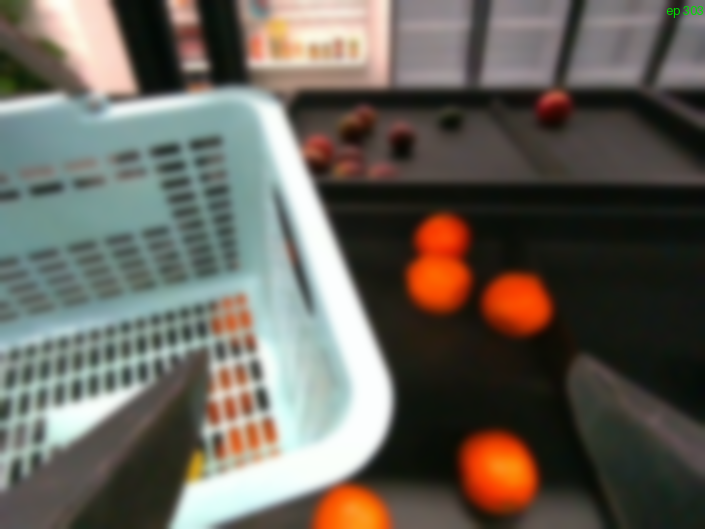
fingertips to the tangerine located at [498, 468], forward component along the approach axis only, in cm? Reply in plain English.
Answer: Ignoring sideways offset, the tangerine located at [498, 468] is ahead of the fingertips along the gripper's axis by 19.8 cm.
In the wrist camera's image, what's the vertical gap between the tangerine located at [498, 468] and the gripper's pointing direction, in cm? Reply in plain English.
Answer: To line the gripper up with the tangerine located at [498, 468] in its own frame, it must move 31.5 cm down.
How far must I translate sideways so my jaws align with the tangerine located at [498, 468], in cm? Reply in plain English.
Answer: Seen from the wrist camera, the tangerine located at [498, 468] is offset from the fingertips by 13.5 cm to the right.
